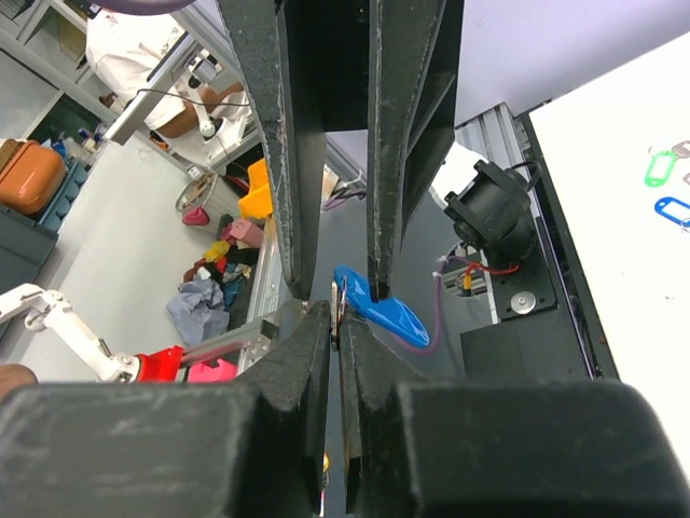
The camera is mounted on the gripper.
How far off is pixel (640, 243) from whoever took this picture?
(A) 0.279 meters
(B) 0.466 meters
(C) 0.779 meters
B
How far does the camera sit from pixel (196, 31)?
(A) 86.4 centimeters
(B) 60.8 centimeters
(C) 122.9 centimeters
B
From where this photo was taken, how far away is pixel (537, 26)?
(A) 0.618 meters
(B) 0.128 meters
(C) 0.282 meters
A
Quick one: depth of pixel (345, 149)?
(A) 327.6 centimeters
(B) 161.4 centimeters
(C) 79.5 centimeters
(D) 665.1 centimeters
C
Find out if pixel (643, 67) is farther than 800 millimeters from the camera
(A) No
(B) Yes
A
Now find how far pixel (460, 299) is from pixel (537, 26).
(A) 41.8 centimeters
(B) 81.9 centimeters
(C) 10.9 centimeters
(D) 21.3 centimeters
A
